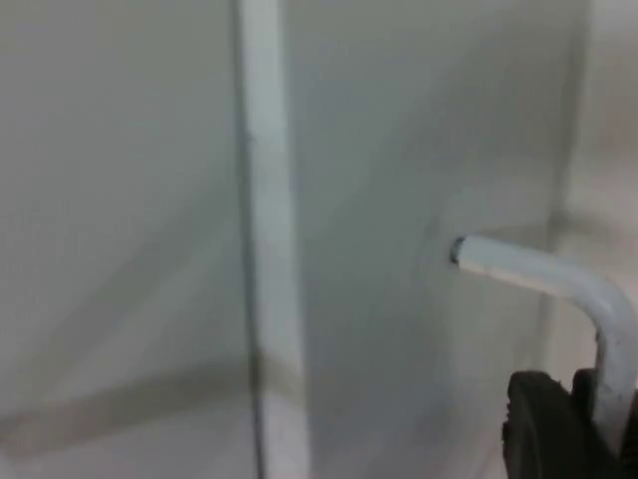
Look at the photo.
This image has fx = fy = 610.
The distance from the camera to the spot at (503,397) exceeds that to the spot at (539,418) by 1.9 inches.
Relative to the camera, the spot at (618,390) sits at a depth of 4.2 inches.
The z-distance from the camera to the spot at (584,457) is 3.4 inches.
Measured from the camera, the spot at (521,396) is 4.3 inches away.
Going straight from the spot at (521,396) to the spot at (539,418) covers 0.4 inches.
